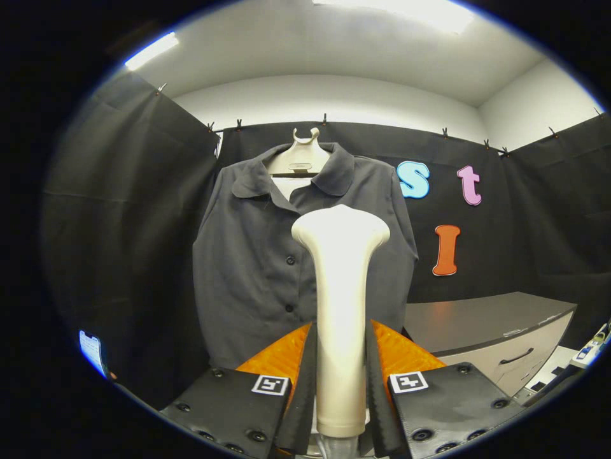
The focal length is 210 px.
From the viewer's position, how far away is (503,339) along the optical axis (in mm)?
206

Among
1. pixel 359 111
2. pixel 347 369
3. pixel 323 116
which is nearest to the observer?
pixel 347 369

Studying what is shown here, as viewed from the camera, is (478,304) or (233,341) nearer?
(233,341)

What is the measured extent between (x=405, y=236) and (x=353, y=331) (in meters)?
0.306

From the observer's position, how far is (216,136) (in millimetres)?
1240

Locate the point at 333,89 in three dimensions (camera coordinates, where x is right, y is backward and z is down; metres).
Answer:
(0.202, -1.676, -1.663)

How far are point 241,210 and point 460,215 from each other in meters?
1.143

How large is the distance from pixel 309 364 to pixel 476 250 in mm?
1290

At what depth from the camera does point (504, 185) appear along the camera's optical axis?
90.6 cm

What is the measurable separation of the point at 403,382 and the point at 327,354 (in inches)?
2.23

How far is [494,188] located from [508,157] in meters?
0.390

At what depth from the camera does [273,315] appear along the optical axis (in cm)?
35.3

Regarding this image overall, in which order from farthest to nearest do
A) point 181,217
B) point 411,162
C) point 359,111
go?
point 359,111 > point 411,162 > point 181,217

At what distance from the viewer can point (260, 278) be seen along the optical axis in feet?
1.230

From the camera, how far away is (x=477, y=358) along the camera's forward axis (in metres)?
0.209

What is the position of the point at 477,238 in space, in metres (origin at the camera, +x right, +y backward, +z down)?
(0.998, -0.916, 0.052)

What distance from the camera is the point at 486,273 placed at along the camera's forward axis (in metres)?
0.878

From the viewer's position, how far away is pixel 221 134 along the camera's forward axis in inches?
50.32

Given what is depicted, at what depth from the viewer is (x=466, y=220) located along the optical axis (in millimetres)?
941

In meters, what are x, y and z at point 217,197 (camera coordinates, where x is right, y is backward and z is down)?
(-0.197, -0.428, -0.079)

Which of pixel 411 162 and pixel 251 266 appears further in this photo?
pixel 411 162

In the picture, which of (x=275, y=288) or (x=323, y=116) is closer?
(x=275, y=288)

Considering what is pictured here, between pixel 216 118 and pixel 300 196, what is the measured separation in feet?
6.926
